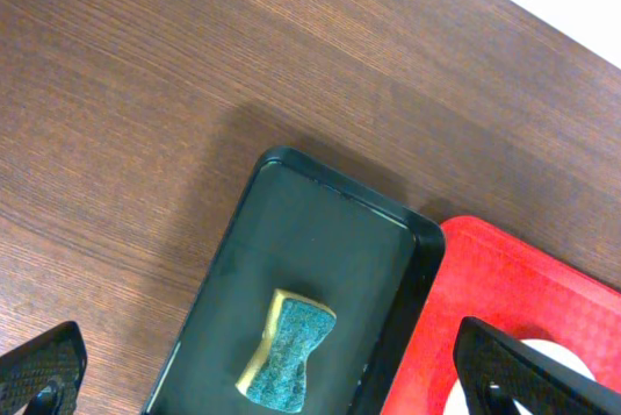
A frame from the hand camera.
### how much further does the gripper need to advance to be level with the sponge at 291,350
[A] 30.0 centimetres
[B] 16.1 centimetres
[B] 16.1 centimetres

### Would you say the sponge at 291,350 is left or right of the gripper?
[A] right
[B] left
[A] right

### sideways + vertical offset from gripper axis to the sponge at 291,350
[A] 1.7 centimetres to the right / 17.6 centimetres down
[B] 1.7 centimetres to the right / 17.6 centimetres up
[A] 1.7 centimetres to the right / 17.6 centimetres down

